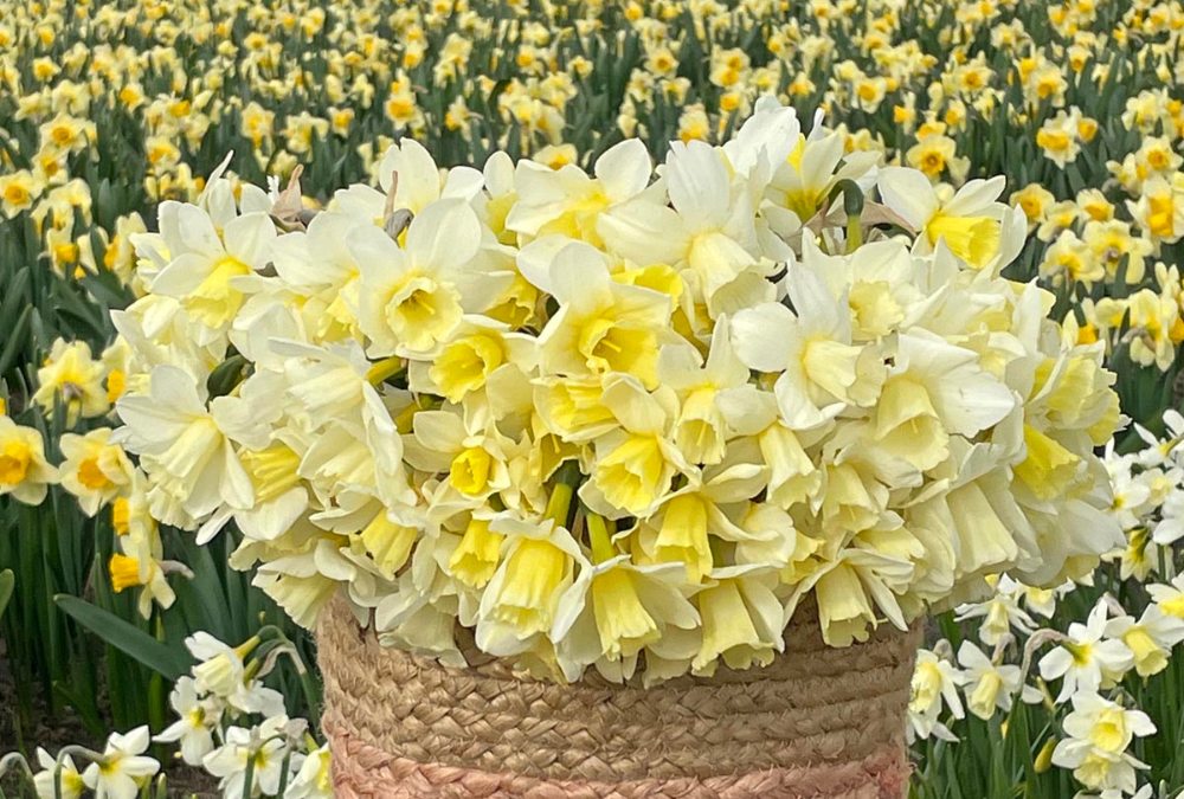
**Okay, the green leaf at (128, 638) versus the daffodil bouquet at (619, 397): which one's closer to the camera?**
The daffodil bouquet is nearer the lens.

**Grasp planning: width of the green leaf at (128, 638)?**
Around 1.8 cm, I'd say.

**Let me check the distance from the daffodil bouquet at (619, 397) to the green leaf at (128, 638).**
The distance is about 70.6 cm.

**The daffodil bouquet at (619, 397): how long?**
41.1 cm or so.

